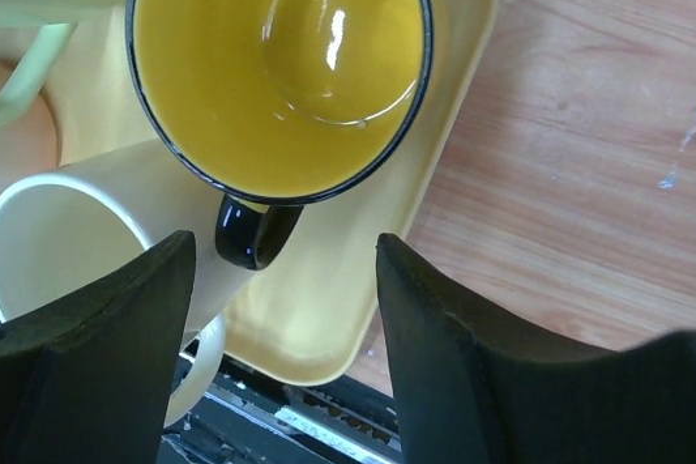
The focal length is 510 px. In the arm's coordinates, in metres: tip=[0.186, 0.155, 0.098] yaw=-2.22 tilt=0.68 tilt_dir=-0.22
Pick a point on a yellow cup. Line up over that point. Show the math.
Yellow cup: at (278, 9)
Where the gripper would land: (352, 177)
Offset right in the picture ≈ -0.026 m
Offset up in the picture ≈ 0.071 m
Picture right, in the arm's axes = (cos(yaw), sin(yaw)) = (cos(-2.22), sin(-2.22)) = (-0.605, -0.797)
Picture up, in the arm's axes = (-sin(yaw), cos(yaw)) = (0.797, -0.605)
Move = offset right × picture right + offset up × picture up = -0.026 × (-0.605, -0.797) + 0.071 × (0.797, -0.605) = (0.072, -0.022) m
Target = tip + move = (0.186, 0.155) + (0.072, -0.022) = (0.258, 0.133) m
Length of the move = √(0.072² + (-0.022)²) = 0.075 m
Lined up before moving (within 0.02 m)? 0.075 ≥ 0.02, so no
